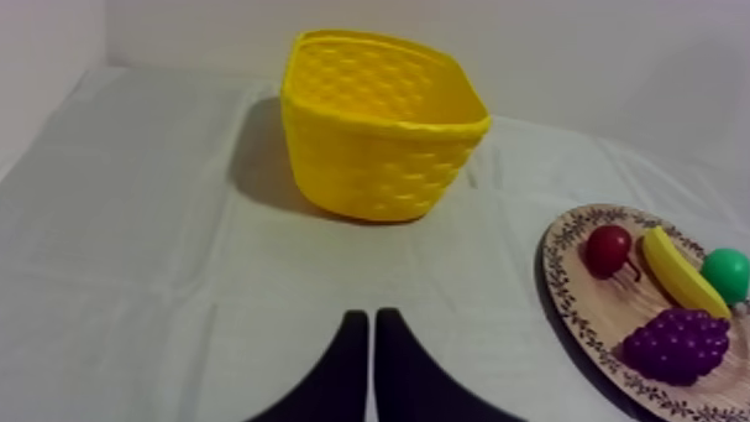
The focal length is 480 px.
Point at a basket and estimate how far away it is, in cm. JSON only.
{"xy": [383, 129], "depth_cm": 37.2}
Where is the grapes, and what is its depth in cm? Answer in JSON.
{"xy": [676, 345], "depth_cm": 33.0}
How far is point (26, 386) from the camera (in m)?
0.256
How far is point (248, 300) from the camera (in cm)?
35.9
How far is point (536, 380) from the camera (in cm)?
34.2
